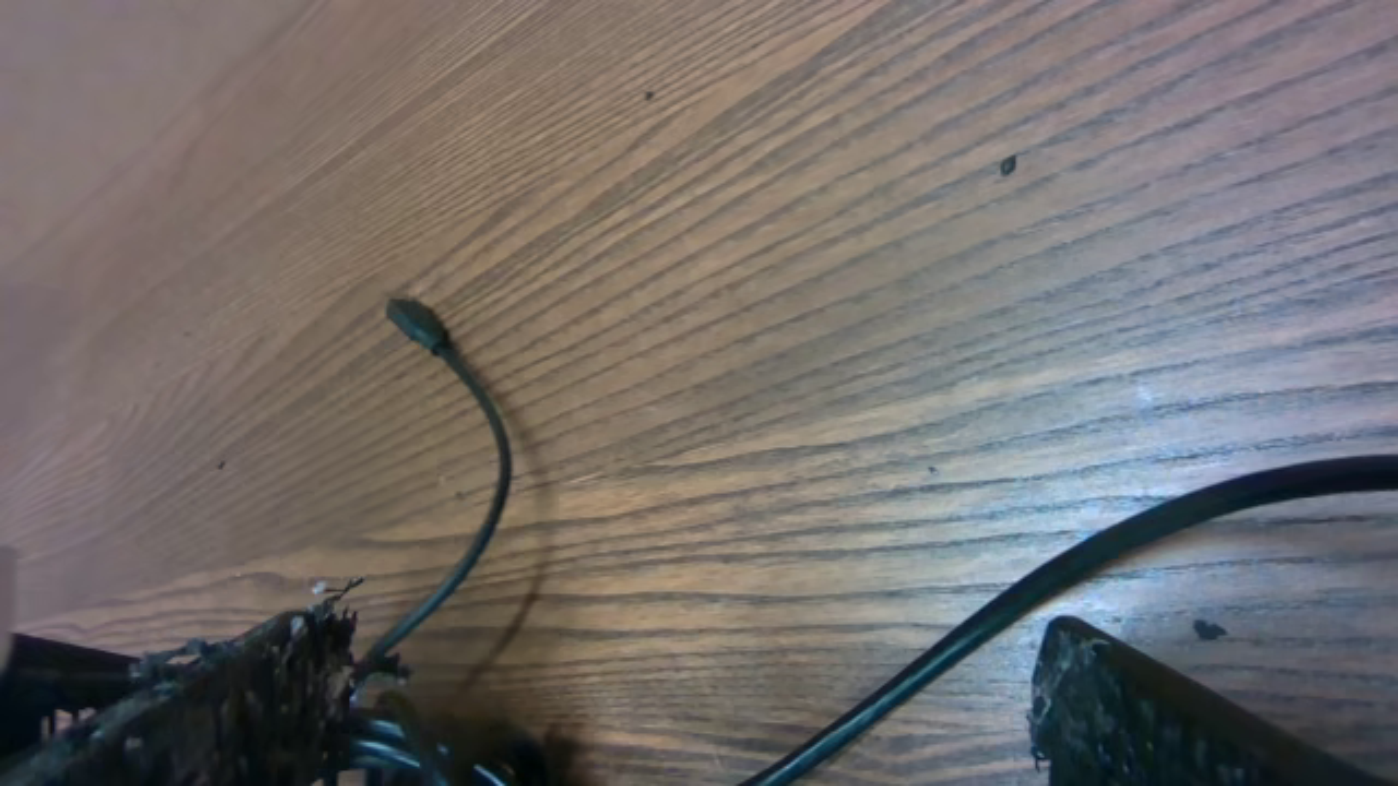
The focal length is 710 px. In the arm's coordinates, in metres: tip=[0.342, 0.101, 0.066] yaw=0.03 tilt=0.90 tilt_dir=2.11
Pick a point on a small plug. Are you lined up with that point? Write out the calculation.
Small plug: at (409, 315)
Where the gripper would land if lowered vertically: (875, 642)
Offset right in the picture: about -0.174 m
Offset up in the picture: about 0.119 m
Picture right, in the arm's axes = (cos(yaw), sin(yaw)) = (cos(0.03), sin(0.03)) = (1.000, 0.030)
Picture up, in the arm's axes = (-sin(yaw), cos(yaw)) = (-0.030, 1.000)
Move = offset right * picture right + offset up * picture up = -0.174 * (1.000, 0.030) + 0.119 * (-0.030, 1.000) = (-0.178, 0.114) m
Goal = tip + move = (0.342, 0.101) + (-0.178, 0.114) = (0.164, 0.215) m
Distance to move = sqrt((-0.178)^2 + 0.114^2) = 0.211 m
Lined up (within 0.02 m)? 0.211 >= 0.02, so no
